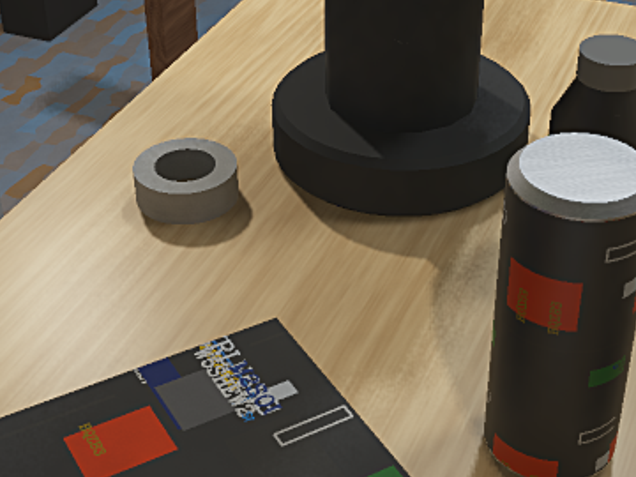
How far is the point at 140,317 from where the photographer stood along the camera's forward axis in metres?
0.579

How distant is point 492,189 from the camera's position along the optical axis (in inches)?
25.48

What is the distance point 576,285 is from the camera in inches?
16.88

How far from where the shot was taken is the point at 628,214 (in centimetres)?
41.4
